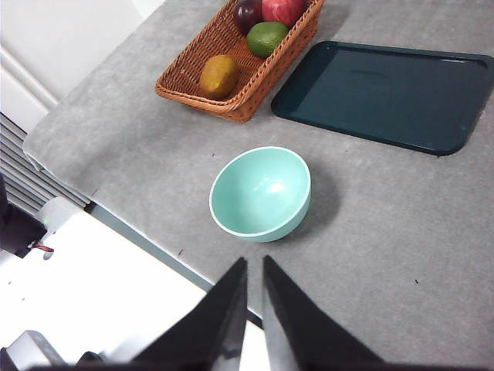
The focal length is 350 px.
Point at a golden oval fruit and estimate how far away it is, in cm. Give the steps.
Location: (218, 75)
Edges: (201, 73), (237, 80)
Span in pixels = √((237 − 201)² + (80 − 73)²) = 37 px
Actual span ≈ 5.9 cm
Distance from the camera = focal length × actual span / span in pixels = 350 × 5.9 / 37 = 55.8 cm
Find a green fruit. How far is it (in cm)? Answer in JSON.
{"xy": [267, 38], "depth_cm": 54.9}
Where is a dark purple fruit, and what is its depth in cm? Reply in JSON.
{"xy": [248, 13], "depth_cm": 59.5}
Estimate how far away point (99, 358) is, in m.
0.387
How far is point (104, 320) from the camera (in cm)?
42.9
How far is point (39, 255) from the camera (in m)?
0.530
